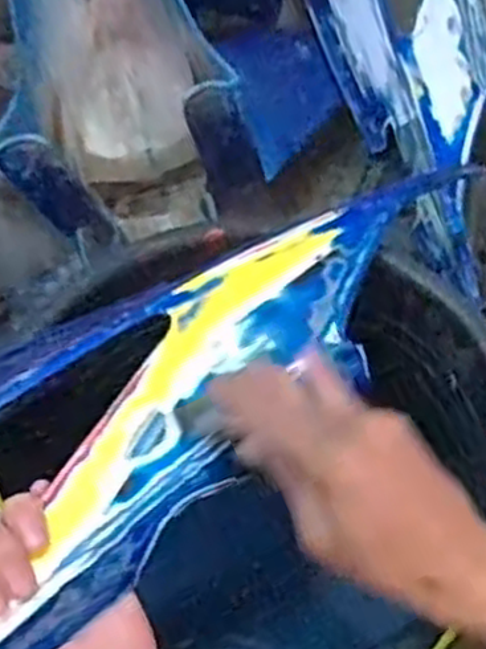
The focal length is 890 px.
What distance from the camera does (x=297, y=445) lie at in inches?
16.86

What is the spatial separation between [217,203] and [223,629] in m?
0.420

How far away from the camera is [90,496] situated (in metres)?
0.447

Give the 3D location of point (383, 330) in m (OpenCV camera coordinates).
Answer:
(0.101, 0.005, 0.644)

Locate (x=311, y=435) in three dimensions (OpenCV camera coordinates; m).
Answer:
(0.033, 0.053, 0.419)

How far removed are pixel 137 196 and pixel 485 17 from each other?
38.4 centimetres

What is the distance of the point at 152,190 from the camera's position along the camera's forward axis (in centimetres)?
94.5

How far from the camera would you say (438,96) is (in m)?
0.857

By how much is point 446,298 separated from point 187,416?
206 mm

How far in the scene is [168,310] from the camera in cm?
52.5

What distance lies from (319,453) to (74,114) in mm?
596

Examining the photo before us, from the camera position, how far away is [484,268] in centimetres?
86.8

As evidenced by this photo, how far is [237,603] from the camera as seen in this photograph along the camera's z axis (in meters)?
0.502

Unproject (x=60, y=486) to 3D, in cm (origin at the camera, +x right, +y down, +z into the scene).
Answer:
(-9.1, 8.2, 44.9)

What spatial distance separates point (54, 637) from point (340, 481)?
0.158m

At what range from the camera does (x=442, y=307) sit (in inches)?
23.13

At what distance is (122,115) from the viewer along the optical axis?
3.051 feet
